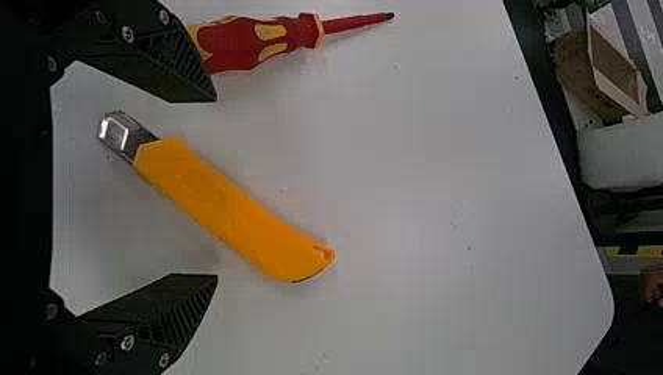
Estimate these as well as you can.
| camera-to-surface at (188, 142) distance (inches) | 8.1 |
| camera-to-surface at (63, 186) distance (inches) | 6.7 |
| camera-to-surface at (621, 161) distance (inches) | 70.2 |
